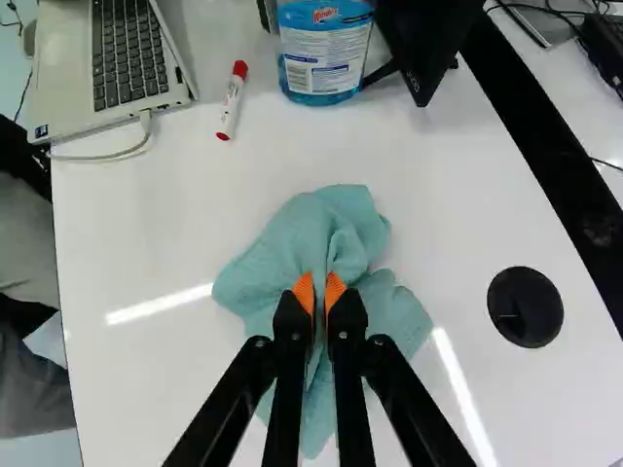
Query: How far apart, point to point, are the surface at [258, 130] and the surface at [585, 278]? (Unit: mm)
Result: about 448 millimeters
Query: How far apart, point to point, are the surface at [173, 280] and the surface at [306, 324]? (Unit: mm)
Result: about 206 millimeters
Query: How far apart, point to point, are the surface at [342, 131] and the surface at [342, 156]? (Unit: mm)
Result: about 37 millimeters
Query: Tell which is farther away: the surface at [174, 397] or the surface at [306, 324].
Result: the surface at [174, 397]
